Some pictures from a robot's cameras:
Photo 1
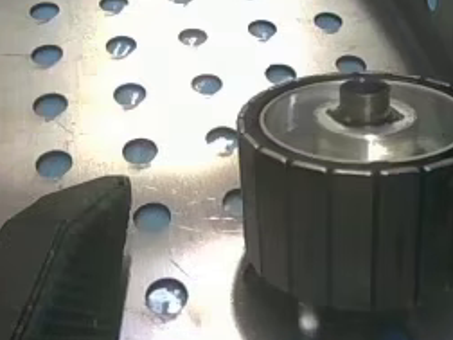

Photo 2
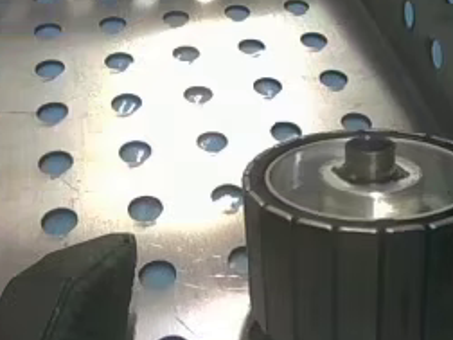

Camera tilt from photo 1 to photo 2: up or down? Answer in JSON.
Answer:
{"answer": "up"}
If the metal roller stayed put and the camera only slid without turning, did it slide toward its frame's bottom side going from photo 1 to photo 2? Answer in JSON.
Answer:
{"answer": "no"}
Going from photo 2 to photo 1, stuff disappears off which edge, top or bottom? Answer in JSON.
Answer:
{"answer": "top"}
